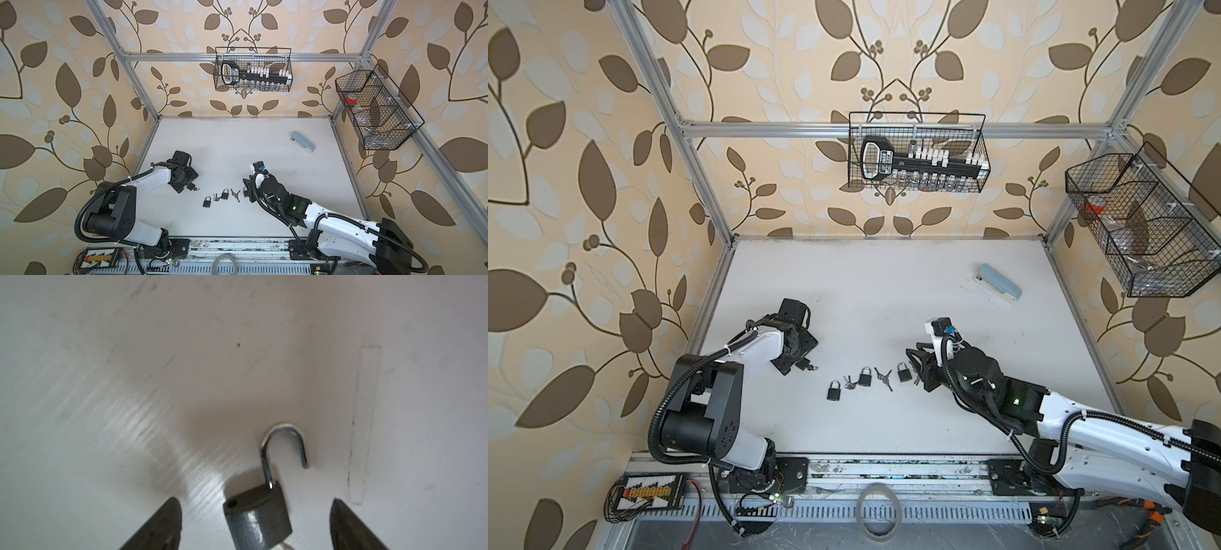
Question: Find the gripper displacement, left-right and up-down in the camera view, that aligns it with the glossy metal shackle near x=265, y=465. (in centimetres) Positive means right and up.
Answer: [0.6, 1.1]

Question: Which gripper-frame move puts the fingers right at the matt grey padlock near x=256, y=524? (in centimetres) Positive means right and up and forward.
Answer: [0.1, -1.0, 0.2]

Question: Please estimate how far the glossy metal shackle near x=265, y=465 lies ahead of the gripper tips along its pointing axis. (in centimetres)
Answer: 1.9

